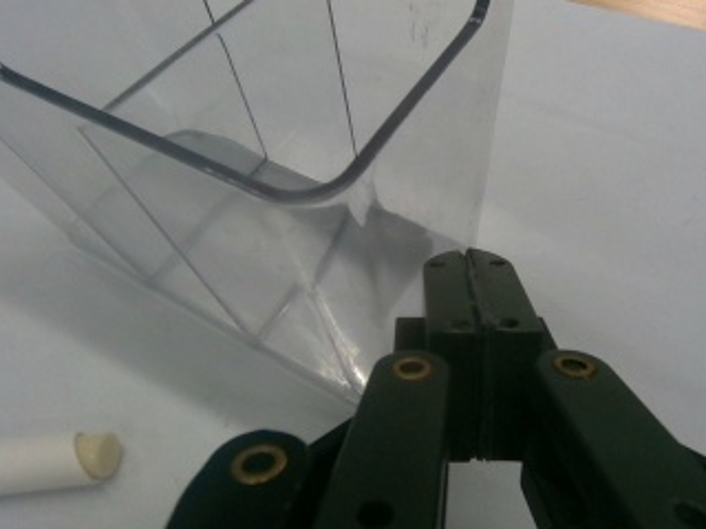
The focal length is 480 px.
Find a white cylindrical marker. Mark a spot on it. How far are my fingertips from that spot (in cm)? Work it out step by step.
Where the fingertips would meet: at (458, 291), depth: about 11.2 cm
White cylindrical marker: at (69, 459), depth: about 10.9 cm
Ahead = object depth - fingertip depth = 10.9 - 11.2 = -0.3 cm
Right of the fingertips: about -8.9 cm
Down from the fingertips: about 3.9 cm
Total distance = sqrt(ahead^2 + right^2 + down^2) = sqrt((-0.3)^2 + (-8.9)^2 + 3.9^2) = 9.7 cm
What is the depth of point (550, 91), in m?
0.19
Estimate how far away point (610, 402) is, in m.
0.06
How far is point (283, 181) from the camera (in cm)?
18.2
